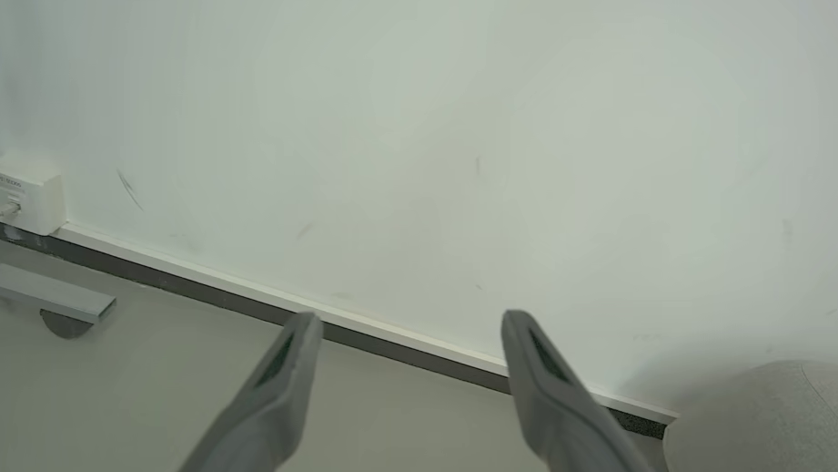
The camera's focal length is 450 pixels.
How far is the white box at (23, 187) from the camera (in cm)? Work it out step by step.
Real span ≈ 11.3 cm
Endpoints: (20, 153), (28, 230)
Apparent span = √((28 - 20)² + (230 - 153)²) = 77 px
Depth = focal length × real span / apparent span = 450 × 11.3 / 77 = 66.0 cm
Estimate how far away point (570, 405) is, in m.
0.078
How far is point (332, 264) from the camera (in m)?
0.699
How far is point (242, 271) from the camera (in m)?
0.725
